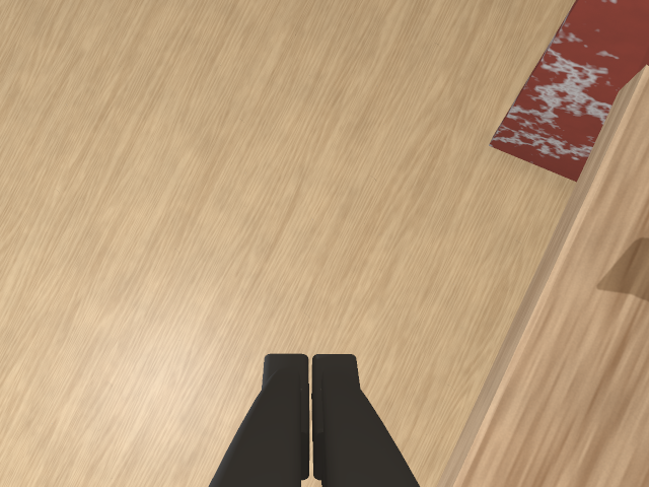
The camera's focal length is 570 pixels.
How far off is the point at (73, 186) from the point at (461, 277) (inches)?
Around 28.0 inches
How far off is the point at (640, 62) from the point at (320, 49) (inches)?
Around 22.6 inches
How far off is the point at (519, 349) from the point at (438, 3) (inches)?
Around 36.8 inches
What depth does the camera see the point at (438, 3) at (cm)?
Around 100.9 centimetres
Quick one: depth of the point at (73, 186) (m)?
Around 1.037 metres
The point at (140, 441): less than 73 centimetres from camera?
Nope
